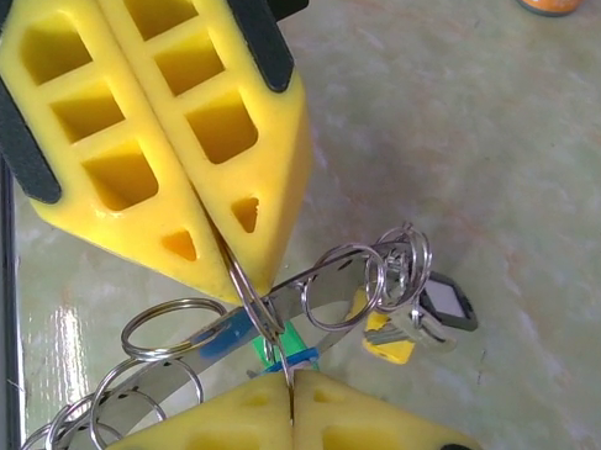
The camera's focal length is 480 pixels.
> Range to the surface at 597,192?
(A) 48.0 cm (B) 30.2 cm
(B) 30.2 cm
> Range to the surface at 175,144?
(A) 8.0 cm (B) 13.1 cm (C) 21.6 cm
(A) 8.0 cm
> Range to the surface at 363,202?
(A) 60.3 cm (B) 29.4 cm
(B) 29.4 cm
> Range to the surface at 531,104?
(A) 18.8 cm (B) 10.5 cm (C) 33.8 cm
(C) 33.8 cm
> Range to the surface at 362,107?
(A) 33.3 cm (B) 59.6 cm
(A) 33.3 cm
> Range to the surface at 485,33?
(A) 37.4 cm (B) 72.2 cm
(A) 37.4 cm
